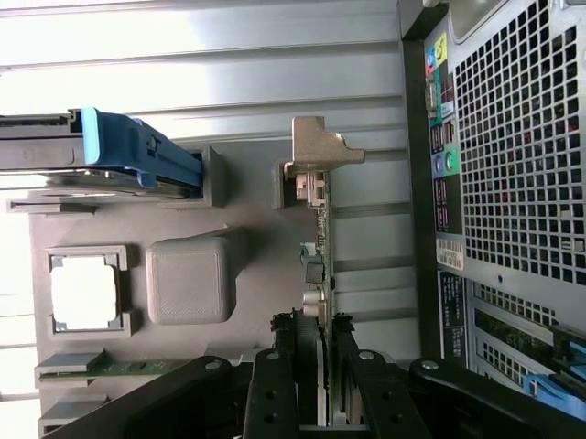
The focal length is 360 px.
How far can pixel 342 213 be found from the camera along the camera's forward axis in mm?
267

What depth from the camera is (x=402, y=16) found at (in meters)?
0.24

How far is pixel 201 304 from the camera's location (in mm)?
122

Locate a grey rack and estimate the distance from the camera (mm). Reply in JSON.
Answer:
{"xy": [260, 237], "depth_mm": 262}

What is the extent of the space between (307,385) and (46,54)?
0.959ft

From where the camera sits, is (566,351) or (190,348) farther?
(190,348)

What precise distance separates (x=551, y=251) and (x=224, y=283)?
0.13 metres

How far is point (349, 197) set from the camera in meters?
0.27

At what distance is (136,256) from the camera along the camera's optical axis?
0.26 meters

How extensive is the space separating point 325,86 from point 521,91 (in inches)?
5.48

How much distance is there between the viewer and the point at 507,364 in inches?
8.30

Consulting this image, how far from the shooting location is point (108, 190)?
0.14 m

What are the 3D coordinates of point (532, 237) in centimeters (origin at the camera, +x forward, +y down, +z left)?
(15.3, 0.6, -10.3)

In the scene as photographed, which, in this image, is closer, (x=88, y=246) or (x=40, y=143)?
(x=40, y=143)

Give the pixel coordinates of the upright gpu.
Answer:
(321, 229)

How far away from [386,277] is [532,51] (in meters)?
0.17

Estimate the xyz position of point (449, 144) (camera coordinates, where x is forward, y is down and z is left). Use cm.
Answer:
(22.3, -4.9, -9.8)

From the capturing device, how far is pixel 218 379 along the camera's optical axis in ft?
0.32

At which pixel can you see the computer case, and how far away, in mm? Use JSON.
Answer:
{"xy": [522, 138], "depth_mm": 155}

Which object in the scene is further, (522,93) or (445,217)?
(445,217)
